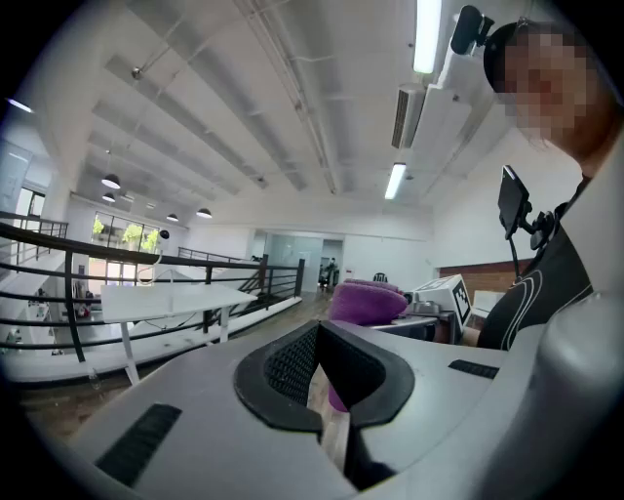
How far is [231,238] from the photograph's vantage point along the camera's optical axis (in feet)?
19.37

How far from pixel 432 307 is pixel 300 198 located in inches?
210.77

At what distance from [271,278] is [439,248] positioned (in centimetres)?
422.2

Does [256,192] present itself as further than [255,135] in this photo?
Yes

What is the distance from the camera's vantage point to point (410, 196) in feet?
11.99

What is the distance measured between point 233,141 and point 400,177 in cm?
405.2

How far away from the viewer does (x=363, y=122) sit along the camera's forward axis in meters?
2.02

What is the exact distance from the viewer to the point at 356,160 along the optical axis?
10.126ft

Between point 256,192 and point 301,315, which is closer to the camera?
point 301,315

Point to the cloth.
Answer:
[365, 302]

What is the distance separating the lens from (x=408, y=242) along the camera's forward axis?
3.85m

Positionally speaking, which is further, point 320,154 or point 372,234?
point 372,234

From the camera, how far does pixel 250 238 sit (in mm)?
5711

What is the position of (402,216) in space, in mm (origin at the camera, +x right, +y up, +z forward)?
(2516, 960, 4004)

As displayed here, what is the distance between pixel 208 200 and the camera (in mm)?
6428

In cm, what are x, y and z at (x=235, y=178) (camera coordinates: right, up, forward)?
(-307.4, 263.3, 480.8)

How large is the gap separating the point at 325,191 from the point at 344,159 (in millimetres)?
1791

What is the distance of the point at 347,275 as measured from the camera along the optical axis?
417.2cm
